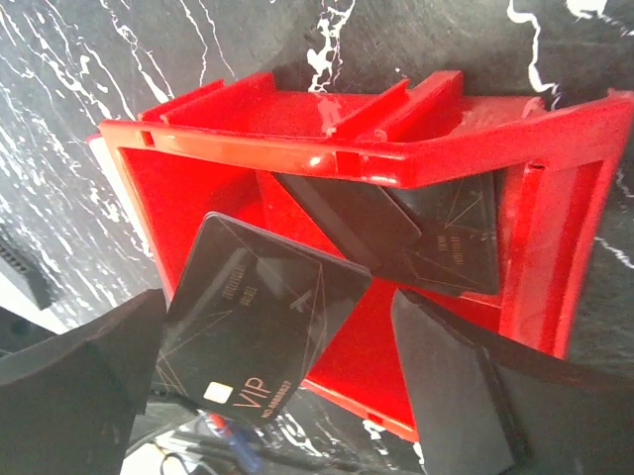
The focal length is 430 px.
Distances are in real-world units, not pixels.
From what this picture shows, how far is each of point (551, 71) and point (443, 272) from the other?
0.097 meters

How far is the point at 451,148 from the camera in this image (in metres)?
0.107

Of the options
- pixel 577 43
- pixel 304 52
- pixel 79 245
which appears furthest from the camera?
pixel 79 245

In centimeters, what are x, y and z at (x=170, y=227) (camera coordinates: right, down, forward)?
(-7.3, -0.5, 20.8)

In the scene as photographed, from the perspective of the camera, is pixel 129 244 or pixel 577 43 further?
pixel 129 244

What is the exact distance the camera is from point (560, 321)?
0.515ft

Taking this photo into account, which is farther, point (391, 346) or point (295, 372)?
point (391, 346)

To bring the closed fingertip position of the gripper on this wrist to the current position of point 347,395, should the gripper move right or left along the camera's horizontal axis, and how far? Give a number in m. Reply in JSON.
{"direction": "right", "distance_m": 0.031}

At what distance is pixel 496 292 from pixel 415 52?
0.358 feet

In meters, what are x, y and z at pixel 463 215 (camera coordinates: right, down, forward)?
(0.062, -0.009, 0.188)

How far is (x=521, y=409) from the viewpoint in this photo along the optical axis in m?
0.072

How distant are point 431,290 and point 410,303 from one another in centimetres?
9.7

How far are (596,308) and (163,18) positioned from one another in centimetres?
25.3

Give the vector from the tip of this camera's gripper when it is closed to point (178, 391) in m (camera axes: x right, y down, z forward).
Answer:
(-0.034, 0.040, 0.011)

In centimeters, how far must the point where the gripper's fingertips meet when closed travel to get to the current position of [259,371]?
3.0

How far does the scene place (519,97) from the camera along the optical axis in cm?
15.6

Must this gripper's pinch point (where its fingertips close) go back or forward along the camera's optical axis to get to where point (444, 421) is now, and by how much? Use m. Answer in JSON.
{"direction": "back", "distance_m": 0.042}

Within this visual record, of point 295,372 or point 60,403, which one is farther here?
point 295,372

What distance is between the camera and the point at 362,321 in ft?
0.702

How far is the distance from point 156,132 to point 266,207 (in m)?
0.112

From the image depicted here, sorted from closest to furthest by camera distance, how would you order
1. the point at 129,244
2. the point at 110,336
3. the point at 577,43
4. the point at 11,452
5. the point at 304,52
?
the point at 11,452
the point at 110,336
the point at 577,43
the point at 304,52
the point at 129,244

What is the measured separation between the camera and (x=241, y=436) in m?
0.538

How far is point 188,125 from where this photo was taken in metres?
0.162

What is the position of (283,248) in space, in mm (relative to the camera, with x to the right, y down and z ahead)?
(-10, 4, 132)

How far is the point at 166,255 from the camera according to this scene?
211 mm

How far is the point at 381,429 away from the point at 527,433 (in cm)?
28.9

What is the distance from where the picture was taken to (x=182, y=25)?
22.5 cm
